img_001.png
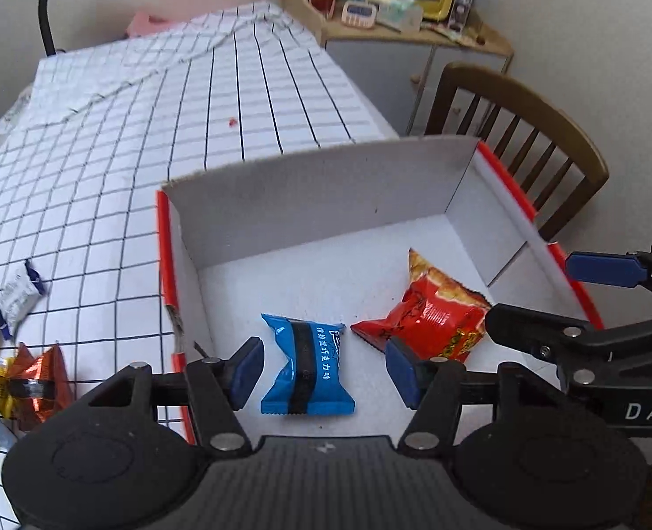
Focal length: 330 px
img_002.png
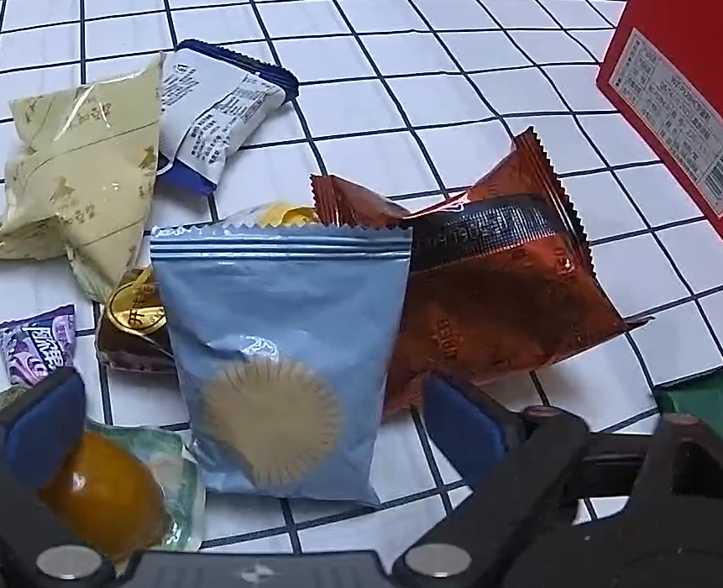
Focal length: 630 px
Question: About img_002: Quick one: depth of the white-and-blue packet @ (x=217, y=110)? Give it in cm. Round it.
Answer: Somewhere near 24 cm.

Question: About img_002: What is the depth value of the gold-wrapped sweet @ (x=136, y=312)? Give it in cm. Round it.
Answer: About 17 cm.

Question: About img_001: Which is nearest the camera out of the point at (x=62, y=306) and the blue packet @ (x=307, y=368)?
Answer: That would be the blue packet @ (x=307, y=368).

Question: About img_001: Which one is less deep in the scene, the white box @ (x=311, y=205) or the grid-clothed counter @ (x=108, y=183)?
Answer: The white box is nearer.

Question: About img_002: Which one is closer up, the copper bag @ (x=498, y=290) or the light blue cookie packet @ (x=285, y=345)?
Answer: Pretty sure it's the light blue cookie packet.

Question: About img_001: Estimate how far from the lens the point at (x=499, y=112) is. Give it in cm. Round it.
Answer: The camera is 71 cm from the point at (x=499, y=112).

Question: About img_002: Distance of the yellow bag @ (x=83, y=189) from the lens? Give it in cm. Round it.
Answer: Somewhere near 19 cm.

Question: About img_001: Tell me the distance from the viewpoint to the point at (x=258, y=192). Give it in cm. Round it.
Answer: It's about 25 cm away.

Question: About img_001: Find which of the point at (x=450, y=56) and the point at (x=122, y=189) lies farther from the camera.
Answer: The point at (x=450, y=56), I'd say.

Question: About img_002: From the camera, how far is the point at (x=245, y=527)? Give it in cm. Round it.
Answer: Estimated at 17 cm.

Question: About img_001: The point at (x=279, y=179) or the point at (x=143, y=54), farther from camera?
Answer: Farther: the point at (x=143, y=54)

